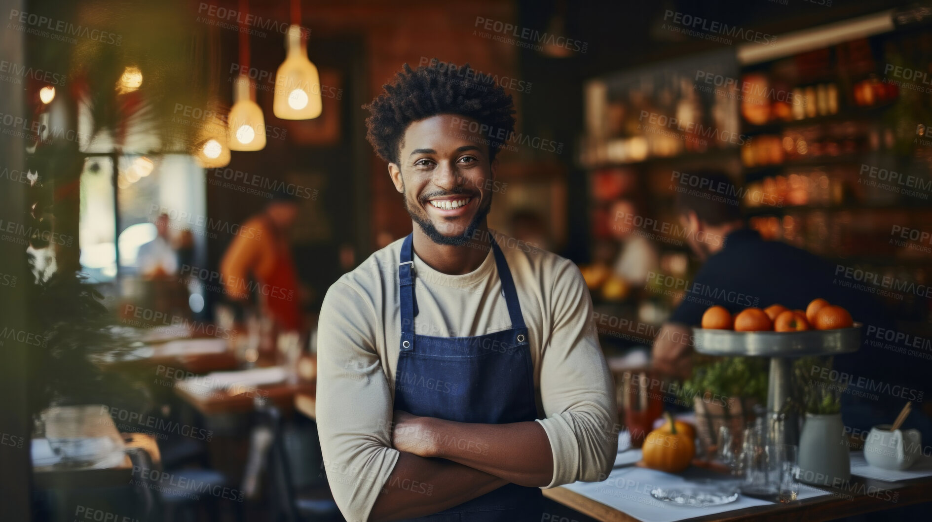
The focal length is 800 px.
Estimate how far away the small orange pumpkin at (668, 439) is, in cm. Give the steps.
Opposite edges: (668, 412), (668, 472)
Real size: about 16.8 cm
Apparent size = 472 - 412 = 60 px
Depth = focal length * real size / apparent size = 800 * 16.8 / 60 = 224.0 cm
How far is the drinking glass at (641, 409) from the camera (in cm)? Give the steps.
Opposite edges: (634, 370), (639, 447)
Real size: about 25.3 cm
Apparent size = sqrt((639 - 634)^2 + (447 - 370)^2) = 77 px
Depth = focal length * real size / apparent size = 800 * 25.3 / 77 = 262.9 cm
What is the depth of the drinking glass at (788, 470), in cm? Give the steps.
Opposite edges: (790, 445), (787, 502)
Real size: about 14.8 cm
Apparent size = sqrt((790 - 787)^2 + (502 - 445)^2) = 57 px
Depth = focal length * real size / apparent size = 800 * 14.8 / 57 = 207.7 cm
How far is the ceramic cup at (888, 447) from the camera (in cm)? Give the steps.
Opposite edges: (863, 447), (921, 447)
Real size: about 16.1 cm
Apparent size = 921 - 863 = 58 px
Depth = focal length * real size / apparent size = 800 * 16.1 / 58 = 222.1 cm
